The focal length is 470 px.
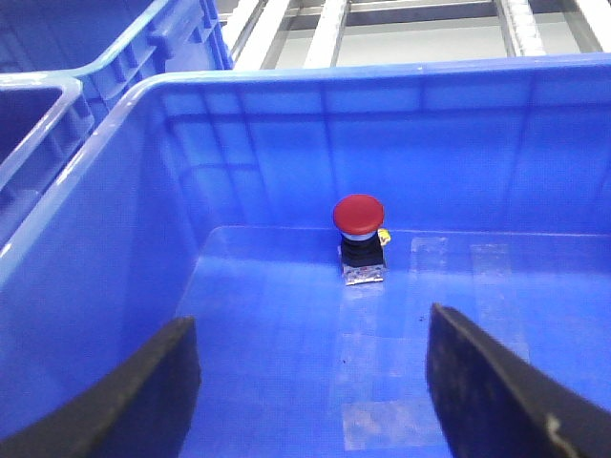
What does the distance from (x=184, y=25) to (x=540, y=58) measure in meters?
0.37

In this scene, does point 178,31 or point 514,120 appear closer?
point 514,120

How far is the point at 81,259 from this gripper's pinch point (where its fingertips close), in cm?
21.1

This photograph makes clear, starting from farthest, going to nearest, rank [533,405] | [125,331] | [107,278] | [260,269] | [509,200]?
[260,269], [509,200], [125,331], [107,278], [533,405]

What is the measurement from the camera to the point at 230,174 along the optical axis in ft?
1.31

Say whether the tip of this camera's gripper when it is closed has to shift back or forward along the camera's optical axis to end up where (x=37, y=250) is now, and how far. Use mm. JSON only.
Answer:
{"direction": "forward", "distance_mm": 130}

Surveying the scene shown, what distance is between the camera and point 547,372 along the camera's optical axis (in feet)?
1.04

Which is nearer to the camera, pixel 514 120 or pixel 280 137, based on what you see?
pixel 514 120

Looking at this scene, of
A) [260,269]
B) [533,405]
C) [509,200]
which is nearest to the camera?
[533,405]

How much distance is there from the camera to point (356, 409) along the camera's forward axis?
12.48 inches

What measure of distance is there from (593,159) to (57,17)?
682mm

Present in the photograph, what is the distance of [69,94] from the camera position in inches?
13.93

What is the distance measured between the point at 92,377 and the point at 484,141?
0.30 m

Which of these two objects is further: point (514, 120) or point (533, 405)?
point (514, 120)

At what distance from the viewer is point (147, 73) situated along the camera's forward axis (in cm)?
45.3

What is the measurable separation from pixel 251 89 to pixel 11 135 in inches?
9.67

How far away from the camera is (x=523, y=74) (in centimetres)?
29.6

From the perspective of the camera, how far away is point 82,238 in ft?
0.92

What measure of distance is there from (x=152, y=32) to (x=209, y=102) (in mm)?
153

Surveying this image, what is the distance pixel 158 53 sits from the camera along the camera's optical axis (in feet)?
1.52

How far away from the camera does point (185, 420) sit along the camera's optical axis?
10.7 cm

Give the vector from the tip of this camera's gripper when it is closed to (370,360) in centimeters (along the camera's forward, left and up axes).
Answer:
(22.3, -4.4, -7.1)

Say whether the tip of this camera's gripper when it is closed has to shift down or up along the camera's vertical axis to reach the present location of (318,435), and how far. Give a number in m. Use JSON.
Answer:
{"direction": "down", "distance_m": 0.110}

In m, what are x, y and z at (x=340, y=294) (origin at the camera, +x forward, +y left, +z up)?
(0.383, -0.026, -0.062)

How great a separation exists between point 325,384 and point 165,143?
0.22 meters

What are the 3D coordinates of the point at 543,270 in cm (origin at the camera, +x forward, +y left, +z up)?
(36.9, -18.4, -4.0)

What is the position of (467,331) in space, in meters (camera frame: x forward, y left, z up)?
(0.099, -0.033, -0.024)
